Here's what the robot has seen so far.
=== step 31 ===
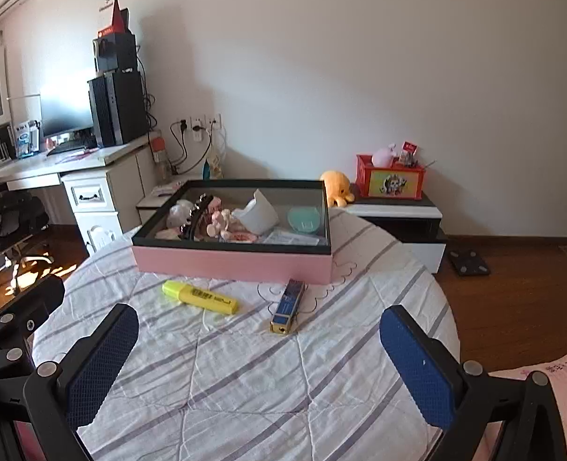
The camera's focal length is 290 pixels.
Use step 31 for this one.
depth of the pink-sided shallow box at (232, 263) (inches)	15
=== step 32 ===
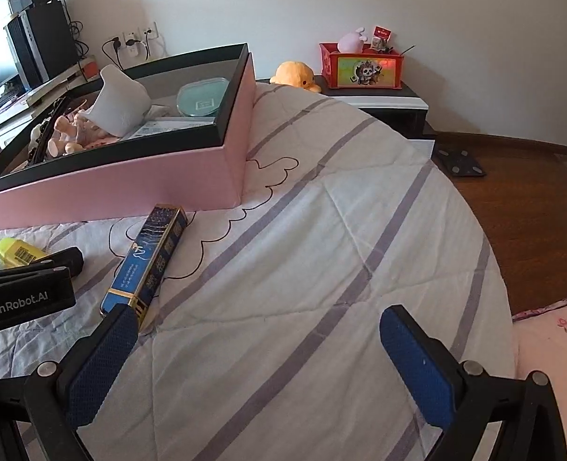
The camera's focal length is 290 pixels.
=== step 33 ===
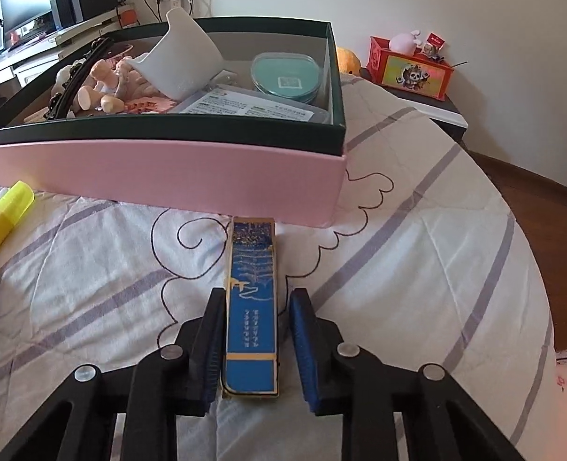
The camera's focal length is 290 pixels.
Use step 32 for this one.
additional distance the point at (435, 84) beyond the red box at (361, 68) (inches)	9
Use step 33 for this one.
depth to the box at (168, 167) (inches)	5
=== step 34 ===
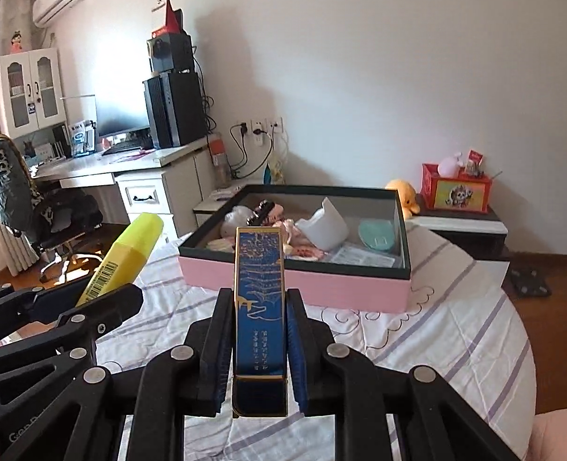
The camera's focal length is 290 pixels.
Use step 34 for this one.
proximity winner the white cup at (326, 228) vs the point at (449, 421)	point at (449, 421)
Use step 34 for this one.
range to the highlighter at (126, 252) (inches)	6
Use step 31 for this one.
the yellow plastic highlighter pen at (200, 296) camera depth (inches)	13
